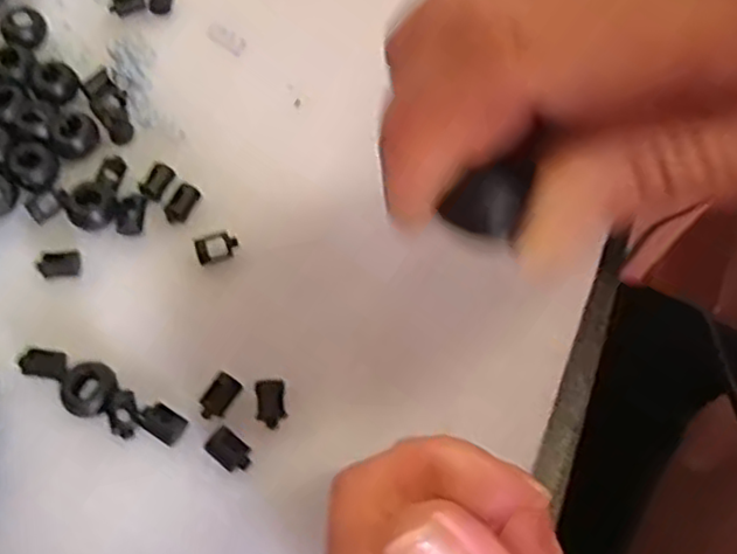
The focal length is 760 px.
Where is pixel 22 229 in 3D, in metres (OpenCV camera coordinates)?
(-0.122, -0.017, 0.256)

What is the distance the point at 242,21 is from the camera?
0.975ft

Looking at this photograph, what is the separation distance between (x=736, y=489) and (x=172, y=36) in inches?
12.55

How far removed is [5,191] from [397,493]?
180 mm

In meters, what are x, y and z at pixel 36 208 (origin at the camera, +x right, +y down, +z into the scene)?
(-0.117, -0.024, 0.257)

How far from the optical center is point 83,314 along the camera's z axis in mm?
246

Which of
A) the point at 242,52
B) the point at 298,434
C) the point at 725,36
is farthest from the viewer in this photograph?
the point at 242,52

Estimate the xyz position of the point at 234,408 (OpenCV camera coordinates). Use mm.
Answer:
(-43, 41, 237)

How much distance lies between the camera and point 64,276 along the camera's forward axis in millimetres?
251

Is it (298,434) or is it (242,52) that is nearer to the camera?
(298,434)

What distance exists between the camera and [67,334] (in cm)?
24.2

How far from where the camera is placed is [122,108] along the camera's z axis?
27.3cm

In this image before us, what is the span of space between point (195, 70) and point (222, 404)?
5.22 inches

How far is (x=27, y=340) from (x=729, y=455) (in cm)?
32.3

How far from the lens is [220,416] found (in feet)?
0.773

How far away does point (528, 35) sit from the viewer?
0.356 feet

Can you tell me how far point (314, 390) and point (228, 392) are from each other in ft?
0.090

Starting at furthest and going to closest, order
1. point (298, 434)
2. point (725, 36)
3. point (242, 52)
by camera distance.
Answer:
1. point (242, 52)
2. point (298, 434)
3. point (725, 36)

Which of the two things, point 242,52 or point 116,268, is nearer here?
point 116,268

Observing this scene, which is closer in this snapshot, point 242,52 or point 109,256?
point 109,256

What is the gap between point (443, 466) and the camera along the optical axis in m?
0.170

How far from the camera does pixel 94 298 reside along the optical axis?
0.249 m
